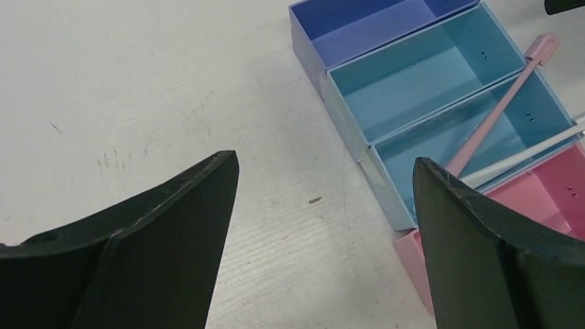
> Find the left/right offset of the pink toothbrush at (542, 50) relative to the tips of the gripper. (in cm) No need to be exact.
18 centimeters to the right
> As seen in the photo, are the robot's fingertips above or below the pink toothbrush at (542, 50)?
below
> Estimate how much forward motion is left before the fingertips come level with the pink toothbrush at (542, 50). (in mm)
190 millimeters
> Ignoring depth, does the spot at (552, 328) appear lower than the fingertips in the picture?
yes
